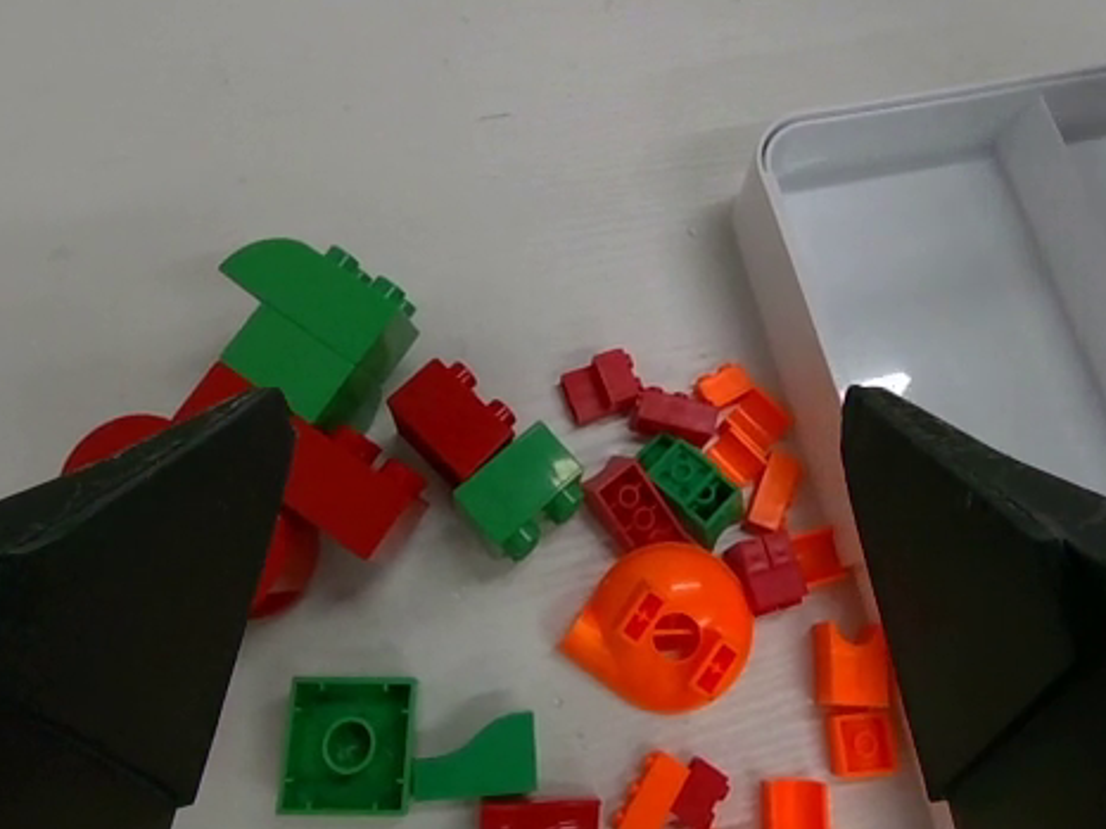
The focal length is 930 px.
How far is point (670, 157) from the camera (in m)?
0.332
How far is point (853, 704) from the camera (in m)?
0.252
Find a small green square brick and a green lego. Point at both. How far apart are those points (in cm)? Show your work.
Small green square brick: at (347, 761), depth ≈ 23.1 cm
Green lego: at (528, 481), depth ≈ 25.1 cm
Difference across the image ≈ 8.0 cm
Depth difference = 25.1 - 23.1 = 2.0 cm
Total distance = sqrt(difference across the image^2 + depth difference^2) = sqrt(8.0^2 + 2.0^2) = 8.2 cm
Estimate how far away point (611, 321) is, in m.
0.304
